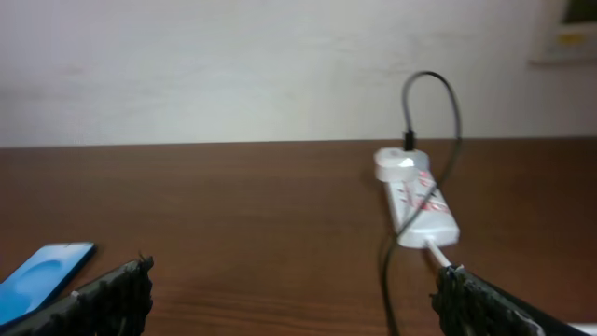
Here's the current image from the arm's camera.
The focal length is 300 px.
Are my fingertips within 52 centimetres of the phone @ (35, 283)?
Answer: yes
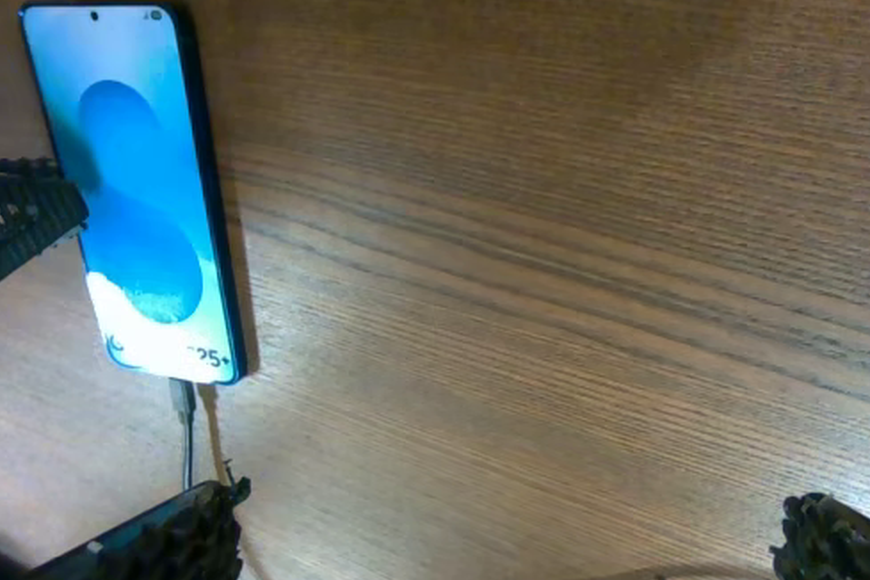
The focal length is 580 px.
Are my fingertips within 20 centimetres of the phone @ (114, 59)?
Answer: no
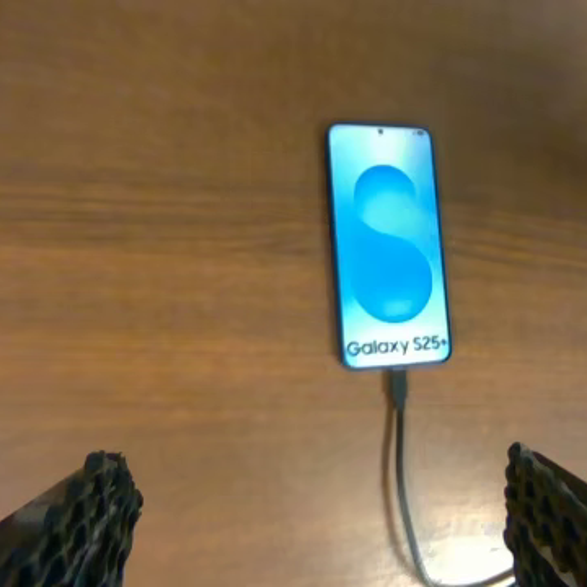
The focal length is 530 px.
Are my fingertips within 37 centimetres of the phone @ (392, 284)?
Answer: yes
